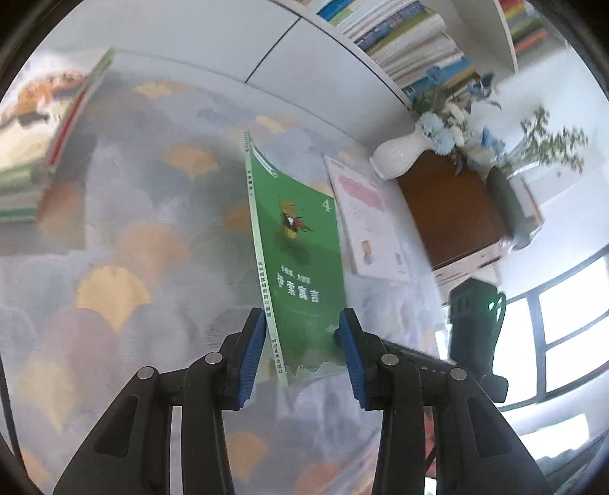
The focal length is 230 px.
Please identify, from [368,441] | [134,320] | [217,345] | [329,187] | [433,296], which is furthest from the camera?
[433,296]

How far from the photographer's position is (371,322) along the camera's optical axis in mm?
260

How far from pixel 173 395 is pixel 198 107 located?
0.932 ft

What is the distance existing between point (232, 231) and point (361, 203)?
232mm

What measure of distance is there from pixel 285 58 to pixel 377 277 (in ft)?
1.252

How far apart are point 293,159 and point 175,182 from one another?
0.539ft

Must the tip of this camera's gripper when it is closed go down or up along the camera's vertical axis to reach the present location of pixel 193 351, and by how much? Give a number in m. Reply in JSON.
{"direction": "down", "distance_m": 0.029}

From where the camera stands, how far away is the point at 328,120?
0.450 metres

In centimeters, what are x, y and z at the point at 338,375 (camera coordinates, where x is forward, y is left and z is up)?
(20.0, -3.4, -11.6)

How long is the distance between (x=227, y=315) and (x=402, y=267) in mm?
312

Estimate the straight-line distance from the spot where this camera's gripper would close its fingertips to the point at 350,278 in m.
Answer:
0.145

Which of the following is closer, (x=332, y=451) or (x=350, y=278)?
(x=332, y=451)

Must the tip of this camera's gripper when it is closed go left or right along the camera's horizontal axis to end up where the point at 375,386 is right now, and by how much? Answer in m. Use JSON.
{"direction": "right", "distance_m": 0.024}

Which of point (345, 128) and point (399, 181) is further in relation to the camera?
point (399, 181)

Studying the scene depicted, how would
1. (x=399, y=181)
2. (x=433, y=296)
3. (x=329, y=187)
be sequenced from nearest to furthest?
(x=329, y=187), (x=433, y=296), (x=399, y=181)

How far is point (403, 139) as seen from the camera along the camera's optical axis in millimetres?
441

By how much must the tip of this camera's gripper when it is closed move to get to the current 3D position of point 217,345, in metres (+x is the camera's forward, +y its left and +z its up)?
(0.014, 0.058, -0.028)

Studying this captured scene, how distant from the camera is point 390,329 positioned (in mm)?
284

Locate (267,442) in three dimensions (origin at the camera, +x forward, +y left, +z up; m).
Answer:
(0.131, 0.026, -0.140)

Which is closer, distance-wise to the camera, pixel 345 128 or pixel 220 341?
pixel 220 341

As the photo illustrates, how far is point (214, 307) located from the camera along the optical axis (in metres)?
0.154

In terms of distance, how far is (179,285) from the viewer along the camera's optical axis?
0.143 m

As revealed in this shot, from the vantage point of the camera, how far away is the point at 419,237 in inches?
21.20

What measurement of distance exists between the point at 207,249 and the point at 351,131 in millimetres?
469

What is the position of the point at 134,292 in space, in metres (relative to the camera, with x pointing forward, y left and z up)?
(0.119, 0.107, -0.025)

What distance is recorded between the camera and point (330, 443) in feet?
0.527

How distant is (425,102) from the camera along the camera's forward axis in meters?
0.390
